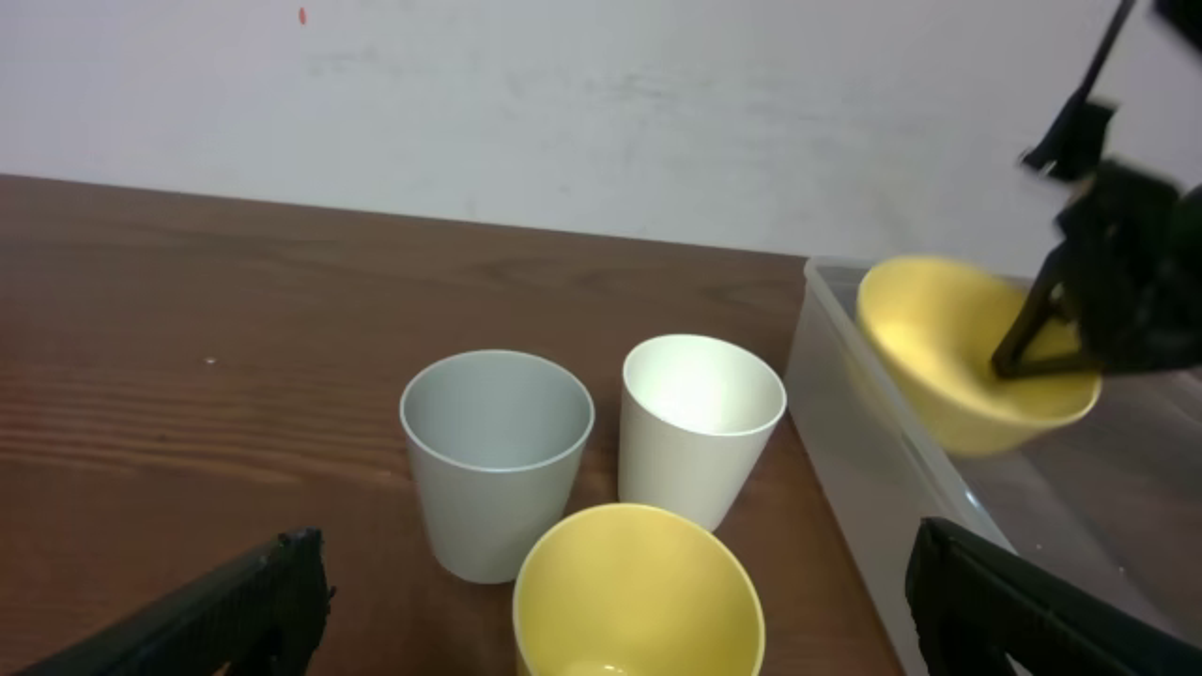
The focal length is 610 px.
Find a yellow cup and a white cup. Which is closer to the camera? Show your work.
Yellow cup: at (936, 308), depth ≈ 37.1 cm
White cup: at (703, 391), depth ≈ 32.1 cm
Depths: 32.1 < 37.1
Closer to the camera: white cup
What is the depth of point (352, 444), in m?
0.33
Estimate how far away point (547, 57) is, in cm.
51.4
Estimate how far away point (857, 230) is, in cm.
61.2
